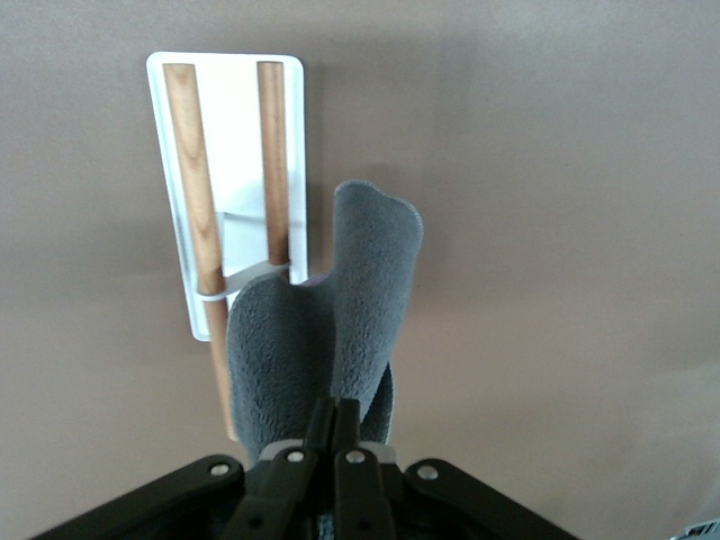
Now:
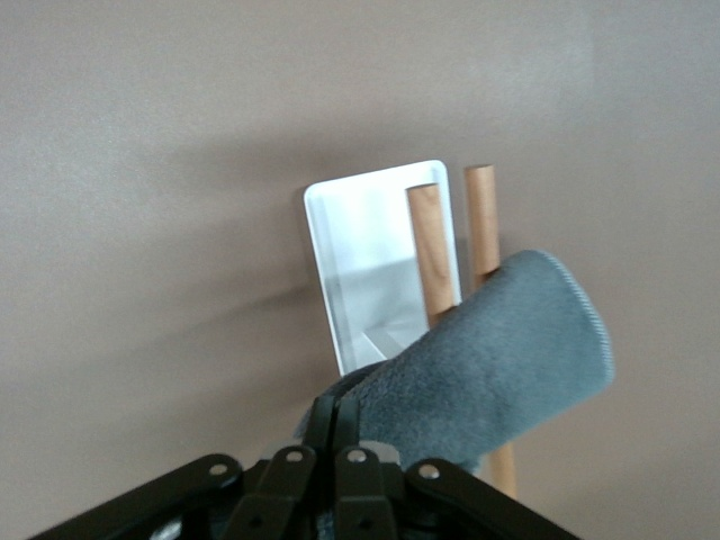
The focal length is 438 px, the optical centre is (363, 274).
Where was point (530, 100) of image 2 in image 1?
[410, 16]
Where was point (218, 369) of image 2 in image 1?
[54, 218]
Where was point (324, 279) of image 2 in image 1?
[165, 154]
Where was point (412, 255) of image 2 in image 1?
[260, 151]
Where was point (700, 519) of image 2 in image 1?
[518, 450]
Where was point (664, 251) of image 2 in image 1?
[531, 207]
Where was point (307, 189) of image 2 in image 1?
[150, 56]
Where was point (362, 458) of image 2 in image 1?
on the gripper
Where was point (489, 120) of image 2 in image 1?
[361, 28]
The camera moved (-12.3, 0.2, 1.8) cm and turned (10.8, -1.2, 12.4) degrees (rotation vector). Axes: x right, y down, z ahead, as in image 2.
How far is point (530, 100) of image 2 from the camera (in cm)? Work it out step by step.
Same point in image 1: (410, 16)
Lens distortion: small
With the camera's turn undone = (410, 16) rotated by (-10.8, 1.2, -12.4) degrees = (371, 112)
Parallax in x = 371 - 530 = -159 px
Pixels from centre = 371 - 363 = 8 px
Depth = (focal length * move right - pixels from centre * move ahead) / parallax = (438 * (-12.3) - 8 * 1.8) / (-159) = (-5387.4 - 14.4) / (-159) = -5401.8 / (-159) = 34.0 cm
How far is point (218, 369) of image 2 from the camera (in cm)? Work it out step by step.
Same point in image 1: (54, 218)
Lens distortion: small
With the camera's turn undone = (54, 218) rotated by (-10.8, 1.2, -12.4) degrees = (69, 367)
Parallax in x = 69 - 218 = -149 px
Pixels from centre = 69 - 363 = -294 px
Depth = (focal length * move right - pixels from centre * move ahead) / parallax = (438 * (-12.3) - (-294) * 1.8) / (-149) = (-5387.4 - (-529.2)) / (-149) = -4858.2 / (-149) = 32.6 cm
